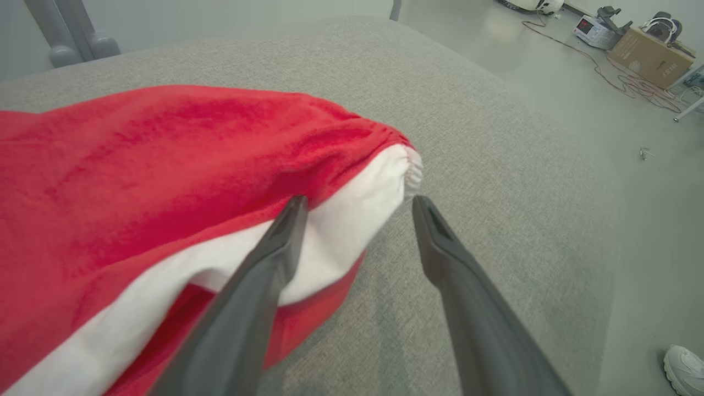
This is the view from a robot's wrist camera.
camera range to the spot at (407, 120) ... 26.4 centimetres
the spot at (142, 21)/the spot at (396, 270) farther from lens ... The spot at (142, 21)
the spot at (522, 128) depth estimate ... 29.7 centimetres
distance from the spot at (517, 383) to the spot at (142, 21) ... 68.1 centimetres
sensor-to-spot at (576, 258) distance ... 19.8 centimetres
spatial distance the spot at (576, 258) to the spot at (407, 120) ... 18.0 centimetres
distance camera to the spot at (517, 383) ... 5.0 centimetres
